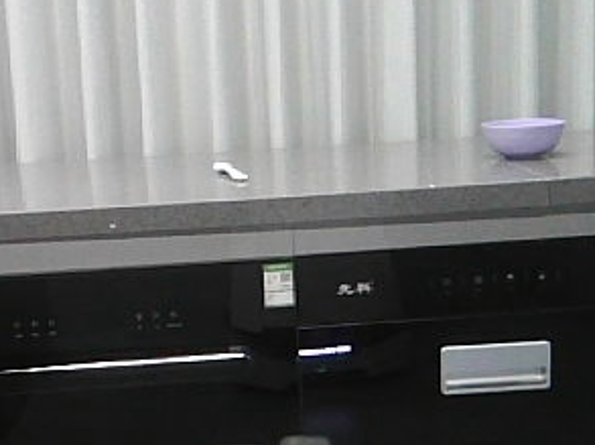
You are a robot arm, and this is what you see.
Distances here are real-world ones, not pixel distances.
est. distance the point at (x=114, y=208) to the point at (x=234, y=3) = 0.75 m.
farther target (the point at (x=114, y=208), the point at (x=234, y=3)) = The point at (x=234, y=3).
estimated 3D distance, the point at (x=228, y=297) to the point at (x=356, y=59) = 0.78 m.
camera range to the point at (x=356, y=59) = 2.05 m.
camera-to-point at (x=358, y=297) distance = 1.46 m.
depth to the point at (x=228, y=297) = 1.44 m.
camera-to-point at (x=459, y=5) distance = 2.01 m.
depth at the point at (x=401, y=94) = 2.04 m.
